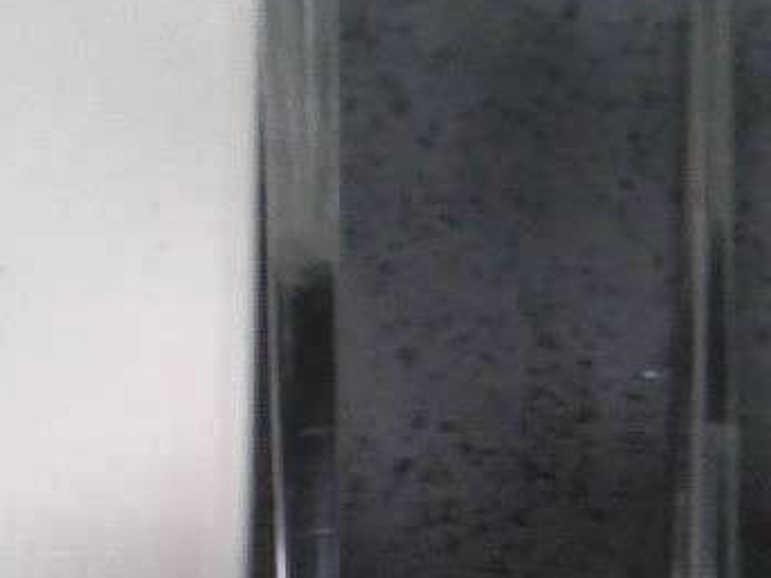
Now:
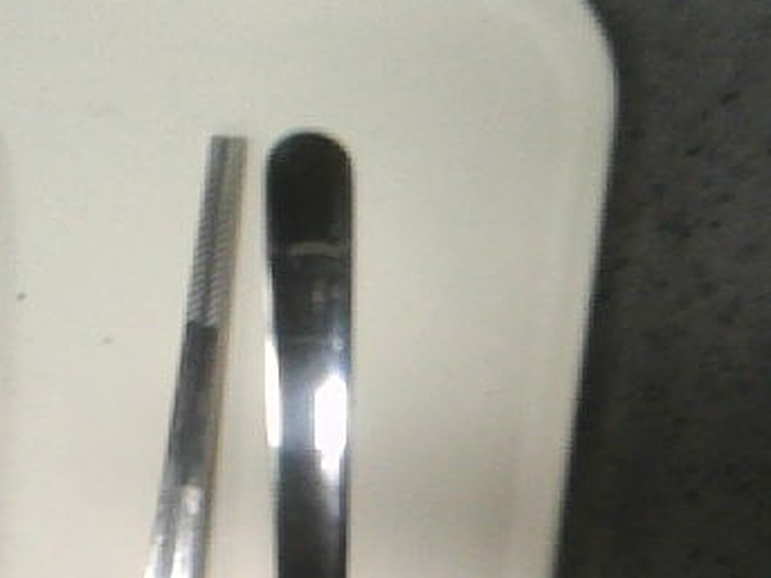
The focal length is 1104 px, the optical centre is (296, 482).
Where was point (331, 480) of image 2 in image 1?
moved
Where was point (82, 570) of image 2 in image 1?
out of view
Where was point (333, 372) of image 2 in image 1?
moved
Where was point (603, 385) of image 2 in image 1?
hidden
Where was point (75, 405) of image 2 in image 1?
out of view
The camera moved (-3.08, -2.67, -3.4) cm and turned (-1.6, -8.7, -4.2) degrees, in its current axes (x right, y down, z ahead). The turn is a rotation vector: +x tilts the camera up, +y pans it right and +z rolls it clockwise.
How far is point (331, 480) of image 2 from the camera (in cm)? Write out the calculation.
Match in image 1: it moved, so can't triangulate
Depth by eye ≈ 8.6 cm
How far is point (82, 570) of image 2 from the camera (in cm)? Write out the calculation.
Match in image 1: out of view, so can't triangulate
Depth by eye ≈ 24.8 cm
